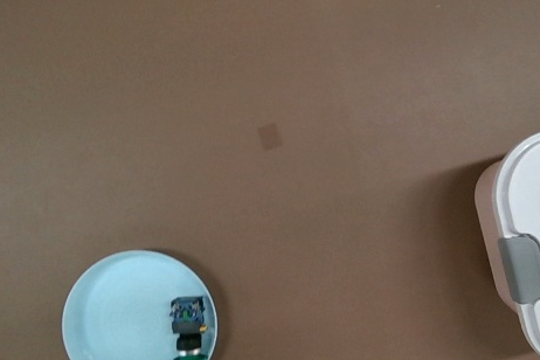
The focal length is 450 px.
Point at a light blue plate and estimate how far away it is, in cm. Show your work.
Position in the image: (117, 336)
Edges: (62, 326), (216, 319)
Span in pixels = √((216 - 62)² + (326 - 319)²) = 154 px
Real span ≈ 18.4 cm
Depth = focal length × real span / span in pixels = 450 × 18.4 / 154 = 53.8 cm
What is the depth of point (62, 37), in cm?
54.4
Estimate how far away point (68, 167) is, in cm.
55.1
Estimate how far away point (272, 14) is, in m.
0.55
